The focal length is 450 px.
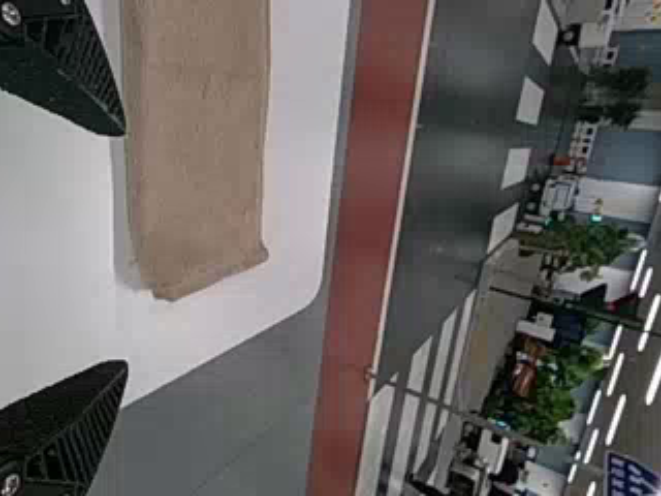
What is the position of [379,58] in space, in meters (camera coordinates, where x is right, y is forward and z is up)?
(0.256, 2.404, 1.011)

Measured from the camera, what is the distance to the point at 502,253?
7.714 metres

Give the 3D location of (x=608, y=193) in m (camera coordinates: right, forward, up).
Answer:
(8.501, 14.186, 1.684)

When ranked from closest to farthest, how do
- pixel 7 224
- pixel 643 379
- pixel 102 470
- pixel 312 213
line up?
pixel 7 224 < pixel 312 213 < pixel 102 470 < pixel 643 379

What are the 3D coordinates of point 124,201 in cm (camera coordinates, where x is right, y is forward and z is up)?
(-17.1, 36.1, 3.9)

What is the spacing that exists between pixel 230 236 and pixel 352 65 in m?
1.934

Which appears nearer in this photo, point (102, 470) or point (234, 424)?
point (102, 470)

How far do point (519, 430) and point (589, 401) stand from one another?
17.630 ft

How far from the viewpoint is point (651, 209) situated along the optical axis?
13.647 meters

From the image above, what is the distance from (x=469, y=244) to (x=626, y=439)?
5.917 m

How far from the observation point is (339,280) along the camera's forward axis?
103.44 inches

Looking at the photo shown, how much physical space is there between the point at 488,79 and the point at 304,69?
14.709ft

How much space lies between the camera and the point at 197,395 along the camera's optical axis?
172.7cm

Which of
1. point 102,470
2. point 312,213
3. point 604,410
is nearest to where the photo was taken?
point 312,213

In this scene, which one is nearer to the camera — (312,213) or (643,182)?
(312,213)

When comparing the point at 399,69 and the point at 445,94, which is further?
the point at 445,94

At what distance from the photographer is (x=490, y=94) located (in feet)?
15.323

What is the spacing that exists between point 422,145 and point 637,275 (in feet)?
40.390

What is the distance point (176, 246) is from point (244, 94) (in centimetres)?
16.3

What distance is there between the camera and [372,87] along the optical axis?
241.9cm

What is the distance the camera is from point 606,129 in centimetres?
1387.0

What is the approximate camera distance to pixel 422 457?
613.2 cm

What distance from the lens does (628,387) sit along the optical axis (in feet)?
31.973
